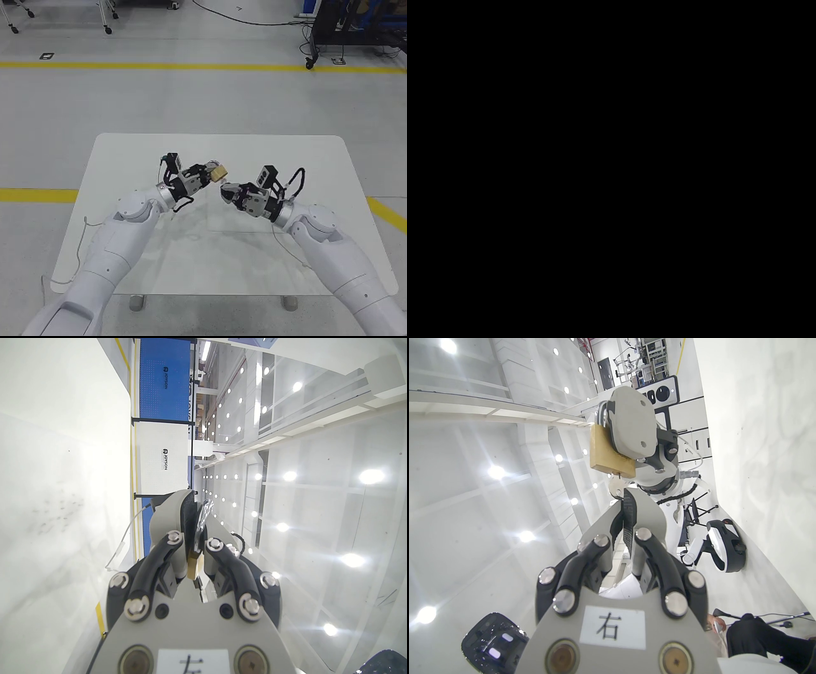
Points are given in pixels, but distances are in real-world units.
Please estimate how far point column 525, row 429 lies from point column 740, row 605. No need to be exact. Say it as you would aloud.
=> four hundred eighty-two centimetres
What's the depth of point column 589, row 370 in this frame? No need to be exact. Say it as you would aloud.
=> five hundred thirty-one centimetres
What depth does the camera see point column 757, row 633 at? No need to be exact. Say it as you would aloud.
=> seventy-five centimetres
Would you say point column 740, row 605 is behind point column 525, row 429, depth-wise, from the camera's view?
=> no
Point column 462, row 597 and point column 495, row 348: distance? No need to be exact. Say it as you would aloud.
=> four hundred eighty-three centimetres
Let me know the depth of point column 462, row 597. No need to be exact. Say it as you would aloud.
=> two hundred twenty-three centimetres
